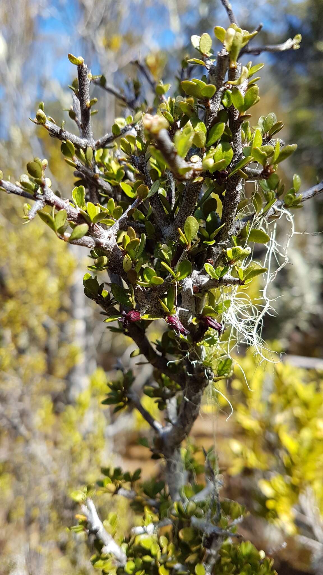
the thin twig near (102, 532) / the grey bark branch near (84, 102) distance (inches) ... 9.2
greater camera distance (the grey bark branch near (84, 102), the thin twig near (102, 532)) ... thin twig
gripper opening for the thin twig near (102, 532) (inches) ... 0.3
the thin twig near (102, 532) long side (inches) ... 1.7
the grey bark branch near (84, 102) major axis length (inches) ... 1.5
